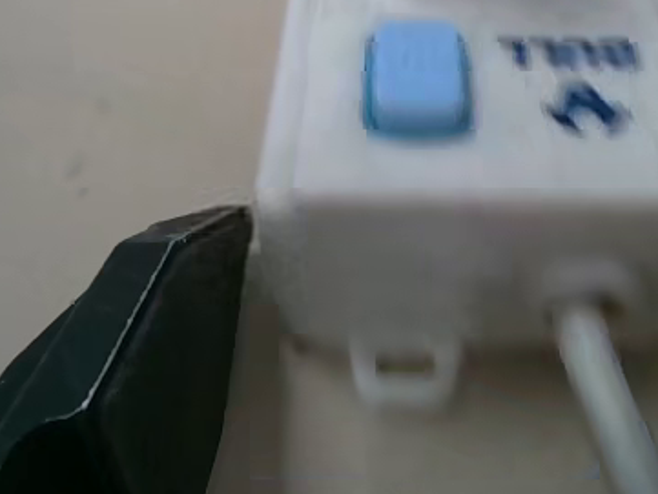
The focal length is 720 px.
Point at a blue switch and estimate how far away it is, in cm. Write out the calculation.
Position in the image: (416, 81)
Opposite edges: (363, 81), (469, 81)
Size in pixels = 469 - 363 = 106 px
Real size ~ 1.4 cm
Depth = focal length * real size / size in pixels = 720 * 1.4 / 106 = 9.5 cm
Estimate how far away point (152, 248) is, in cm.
7.6
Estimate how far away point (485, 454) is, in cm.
10.0
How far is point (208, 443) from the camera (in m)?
0.081
